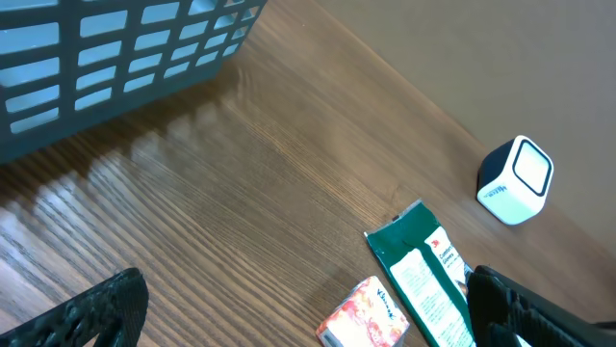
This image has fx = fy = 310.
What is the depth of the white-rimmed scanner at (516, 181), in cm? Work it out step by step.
True size ≈ 11.8 cm
Endpoints: (489, 154), (542, 207)
Size in the image = √((542 − 489)² + (207 − 154)²) = 75 px
Distance = focal length × true size ÷ size in the image = 310 × 11.8 ÷ 75 = 48.8 cm
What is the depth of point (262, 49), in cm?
43.3
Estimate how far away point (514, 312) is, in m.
0.073
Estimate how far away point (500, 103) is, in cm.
58.0
